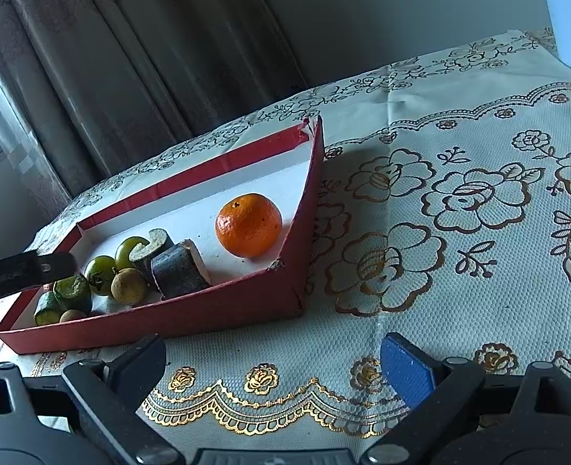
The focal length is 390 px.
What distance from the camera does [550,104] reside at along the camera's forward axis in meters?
0.26

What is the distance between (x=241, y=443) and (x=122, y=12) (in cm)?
101.4

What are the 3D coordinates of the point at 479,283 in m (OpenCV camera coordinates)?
(0.090, 0.023, 0.166)

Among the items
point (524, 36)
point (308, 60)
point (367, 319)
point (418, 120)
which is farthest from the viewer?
point (308, 60)

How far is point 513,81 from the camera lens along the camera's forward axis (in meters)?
0.32

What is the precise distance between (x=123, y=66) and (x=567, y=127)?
93.3cm

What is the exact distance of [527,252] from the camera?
16.5cm

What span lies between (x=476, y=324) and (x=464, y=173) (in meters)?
0.12

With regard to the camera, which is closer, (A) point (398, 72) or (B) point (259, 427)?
(B) point (259, 427)

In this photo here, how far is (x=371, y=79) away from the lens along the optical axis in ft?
1.64

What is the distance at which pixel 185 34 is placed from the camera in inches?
38.63

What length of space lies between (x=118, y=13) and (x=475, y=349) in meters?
1.03

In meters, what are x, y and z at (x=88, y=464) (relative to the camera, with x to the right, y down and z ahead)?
(-0.031, 0.037, 0.049)

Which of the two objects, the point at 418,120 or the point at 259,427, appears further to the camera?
the point at 418,120

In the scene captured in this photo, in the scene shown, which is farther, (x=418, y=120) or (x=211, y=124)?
(x=211, y=124)

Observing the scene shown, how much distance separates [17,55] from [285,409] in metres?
0.92

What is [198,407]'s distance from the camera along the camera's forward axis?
0.18 meters

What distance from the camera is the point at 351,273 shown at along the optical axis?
0.694ft

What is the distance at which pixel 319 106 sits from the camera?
19.25 inches

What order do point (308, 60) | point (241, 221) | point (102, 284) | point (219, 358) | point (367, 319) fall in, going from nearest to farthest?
1. point (367, 319)
2. point (219, 358)
3. point (241, 221)
4. point (102, 284)
5. point (308, 60)

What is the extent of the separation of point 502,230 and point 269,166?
0.733 ft

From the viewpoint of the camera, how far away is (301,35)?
117.1 cm

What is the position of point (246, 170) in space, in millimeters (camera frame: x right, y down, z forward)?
(-36, -58, 365)
